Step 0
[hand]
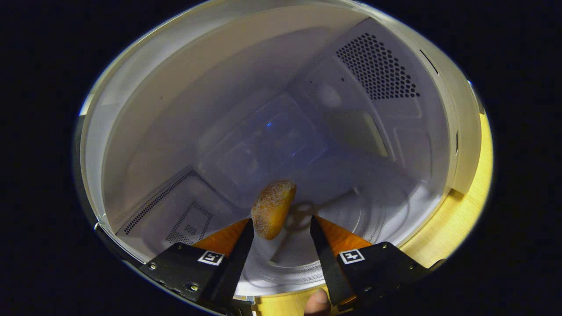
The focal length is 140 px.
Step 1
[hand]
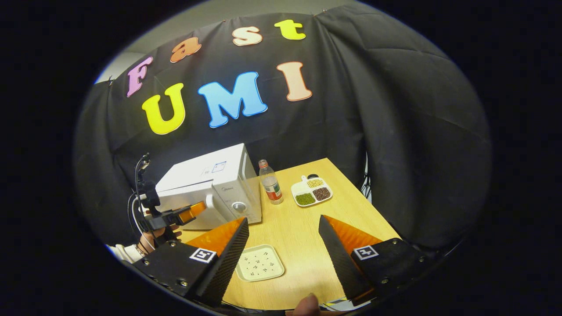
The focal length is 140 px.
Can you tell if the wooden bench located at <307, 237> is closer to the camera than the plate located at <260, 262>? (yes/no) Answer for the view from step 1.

no

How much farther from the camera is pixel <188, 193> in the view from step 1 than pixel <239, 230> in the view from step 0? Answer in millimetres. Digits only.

232

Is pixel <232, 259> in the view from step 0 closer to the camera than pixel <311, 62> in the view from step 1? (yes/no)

yes

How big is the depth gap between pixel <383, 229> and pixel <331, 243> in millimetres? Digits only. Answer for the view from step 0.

31

